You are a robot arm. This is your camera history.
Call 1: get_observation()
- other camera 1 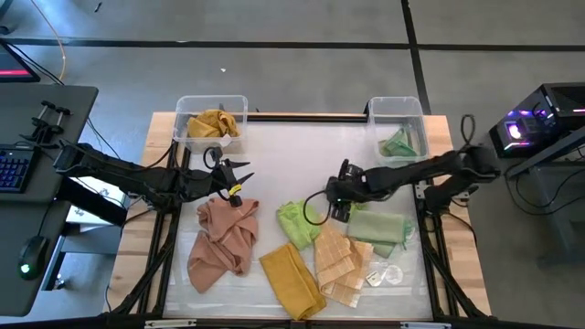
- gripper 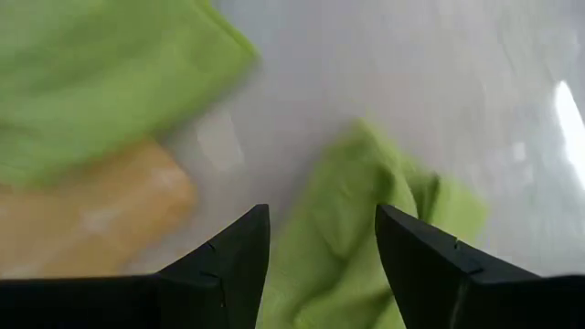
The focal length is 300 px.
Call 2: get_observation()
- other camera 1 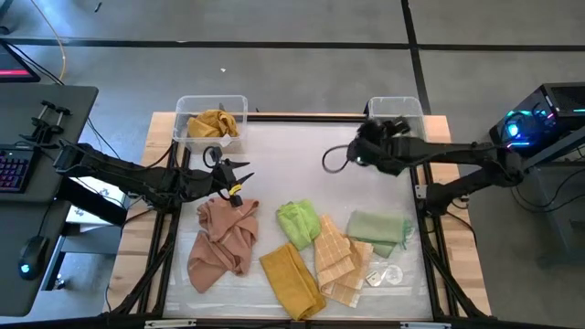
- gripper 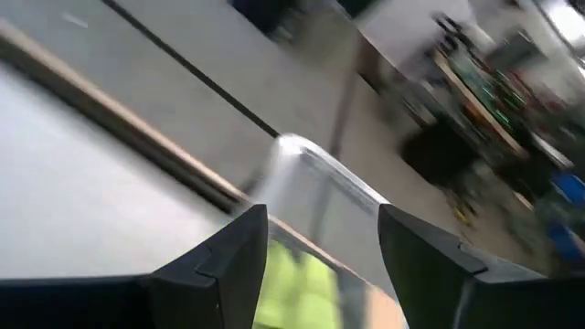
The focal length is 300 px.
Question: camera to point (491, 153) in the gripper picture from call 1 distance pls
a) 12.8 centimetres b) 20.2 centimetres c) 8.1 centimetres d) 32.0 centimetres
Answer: b)

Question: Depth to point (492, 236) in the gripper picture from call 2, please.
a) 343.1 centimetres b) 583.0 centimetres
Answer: a)

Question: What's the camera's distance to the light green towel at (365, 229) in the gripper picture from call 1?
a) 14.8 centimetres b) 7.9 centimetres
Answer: a)

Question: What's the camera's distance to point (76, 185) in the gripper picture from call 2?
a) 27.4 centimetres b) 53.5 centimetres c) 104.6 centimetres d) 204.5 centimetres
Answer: a)

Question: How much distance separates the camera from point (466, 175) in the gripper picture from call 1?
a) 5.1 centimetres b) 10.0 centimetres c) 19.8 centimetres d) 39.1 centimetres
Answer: c)

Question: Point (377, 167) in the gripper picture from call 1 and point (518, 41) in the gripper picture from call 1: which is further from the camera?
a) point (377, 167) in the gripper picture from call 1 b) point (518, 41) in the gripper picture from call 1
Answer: b)

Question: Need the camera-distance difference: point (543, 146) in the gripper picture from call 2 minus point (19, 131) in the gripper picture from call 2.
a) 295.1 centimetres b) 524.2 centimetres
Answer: a)

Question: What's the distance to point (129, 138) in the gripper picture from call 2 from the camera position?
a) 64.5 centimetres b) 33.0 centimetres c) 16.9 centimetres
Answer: b)

